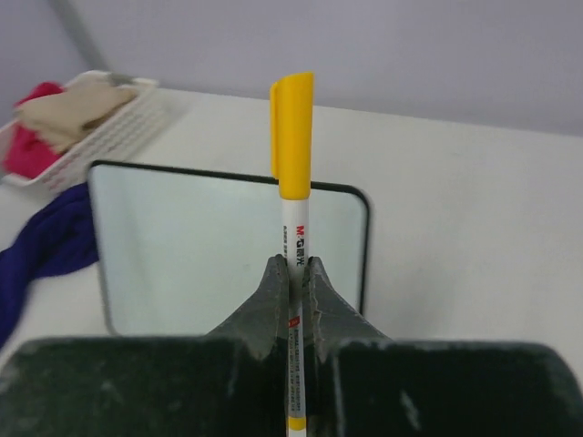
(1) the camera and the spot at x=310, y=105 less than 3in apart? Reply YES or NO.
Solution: NO
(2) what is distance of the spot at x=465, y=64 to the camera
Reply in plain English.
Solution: 22.7in or so.
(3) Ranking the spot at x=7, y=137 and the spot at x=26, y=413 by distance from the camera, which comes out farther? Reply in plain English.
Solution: The more distant is the spot at x=7, y=137.
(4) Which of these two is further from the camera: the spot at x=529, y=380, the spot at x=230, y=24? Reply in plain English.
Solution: It's the spot at x=230, y=24.
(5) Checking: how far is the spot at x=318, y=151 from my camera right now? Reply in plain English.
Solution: I'd estimate 25.4in.
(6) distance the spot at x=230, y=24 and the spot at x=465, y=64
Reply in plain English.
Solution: Somewhere around 16.0in.
